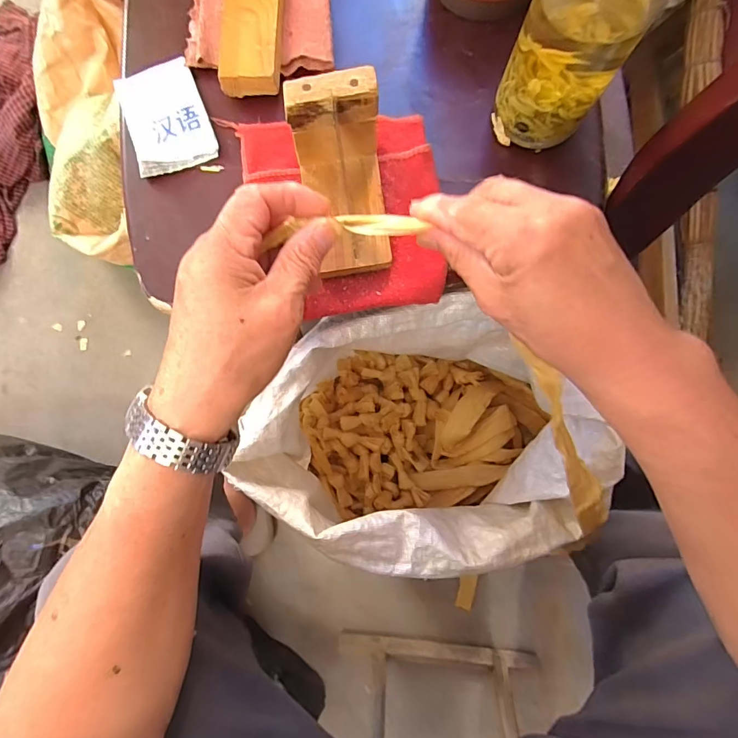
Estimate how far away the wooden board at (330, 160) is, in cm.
29.8
